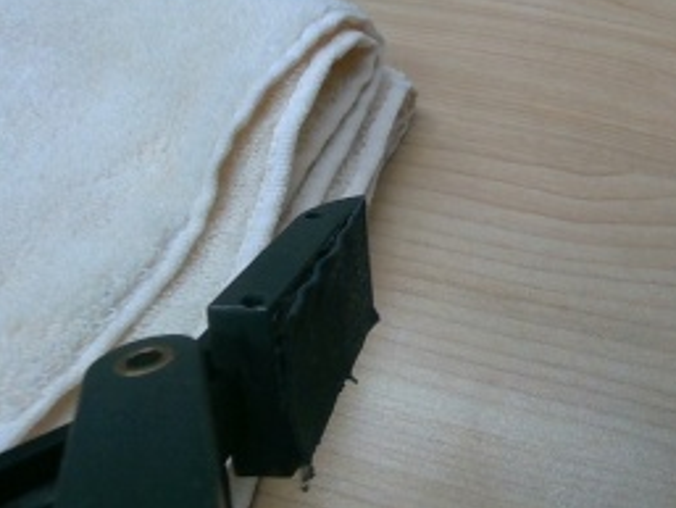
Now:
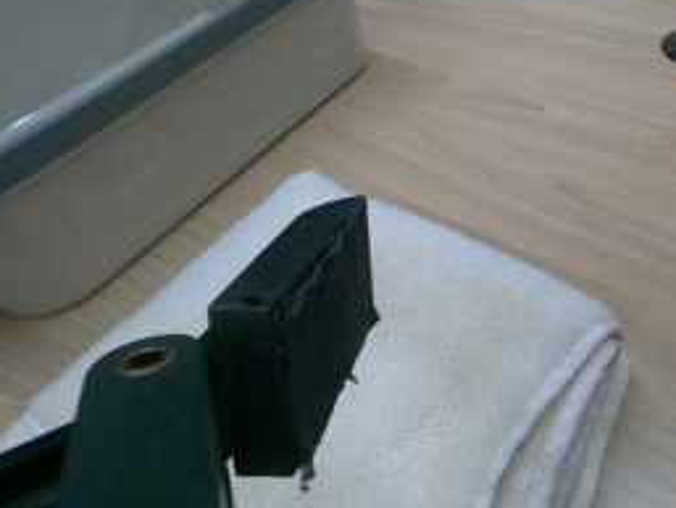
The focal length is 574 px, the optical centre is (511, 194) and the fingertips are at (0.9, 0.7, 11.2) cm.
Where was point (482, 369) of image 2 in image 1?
[205, 78]
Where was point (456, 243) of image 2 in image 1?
out of view
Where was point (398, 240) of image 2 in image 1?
out of view
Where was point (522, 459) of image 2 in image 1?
[247, 148]
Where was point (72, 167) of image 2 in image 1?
out of view
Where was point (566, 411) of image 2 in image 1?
[298, 91]
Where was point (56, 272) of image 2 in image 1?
out of view
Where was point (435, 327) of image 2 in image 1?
[152, 55]
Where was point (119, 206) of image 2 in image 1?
out of view
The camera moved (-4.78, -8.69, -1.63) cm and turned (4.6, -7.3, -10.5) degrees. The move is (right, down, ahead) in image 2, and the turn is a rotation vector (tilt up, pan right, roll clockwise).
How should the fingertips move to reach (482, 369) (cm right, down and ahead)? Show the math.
In image 1: (205, 78)
Lens distortion: small
With the camera's turn undone = (205, 78) rotated by (-4.6, 7.3, 10.5) degrees = (317, 87)
Shift in y = 87 - 369 = -282 px
Pixels from centre = 87 - 194 = -107 px
Depth = (focal length * move down - pixels from centre * move ahead) / shift = (574 * (-8.69) - (-107) * (-1.63)) / (-282) = (-4988.06 - 174.41) / (-282) = -5162.47 / (-282) = 18.3 cm
Right of the camera = (x - centre x) * depth / focal length = (482 - 511) * 18.3 / 574 = -0.9 cm
Down from the camera = (y - centre y) * depth / focal length = (369 - 194) * 18.3 / 574 = 5.6 cm
Offset = (right, down, depth) - fingertips = (-0.9, 5.6, 18.3) - (0.9, 0.7, 11.2) = (-1.8, 4.9, 7.1) cm
Between the fingers? no
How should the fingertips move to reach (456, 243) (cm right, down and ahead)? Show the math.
In image 1: out of view, so can't triangulate
Depth by eye: about 21.1 cm
Right of the camera = (x - centre x) * depth / focal length = (456 - 511) * 21.1 / 574 = -2.0 cm
Down from the camera = (y - centre y) * depth / focal length = (243 - 194) * 21.1 / 574 = 1.8 cm
Offset = (right, down, depth) - fingertips = (-2.0, 1.8, 21.1) - (0.9, 0.7, 11.2) = (-2.9, 1.1, 9.9) cm
Between the fingers? no
